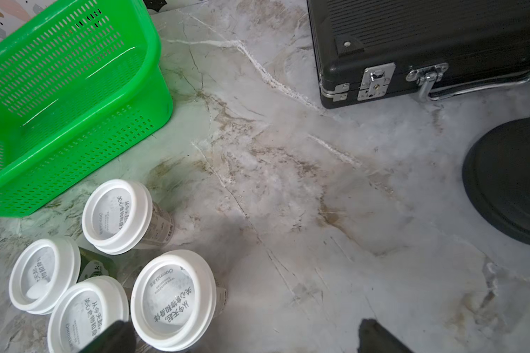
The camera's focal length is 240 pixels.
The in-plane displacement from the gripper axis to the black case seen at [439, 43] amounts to 17 cm to the right and 11 cm up.
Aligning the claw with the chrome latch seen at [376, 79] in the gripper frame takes 13 cm to the right and 8 cm up.
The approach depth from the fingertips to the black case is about 19 cm.
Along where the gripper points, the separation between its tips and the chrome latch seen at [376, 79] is 20 cm.
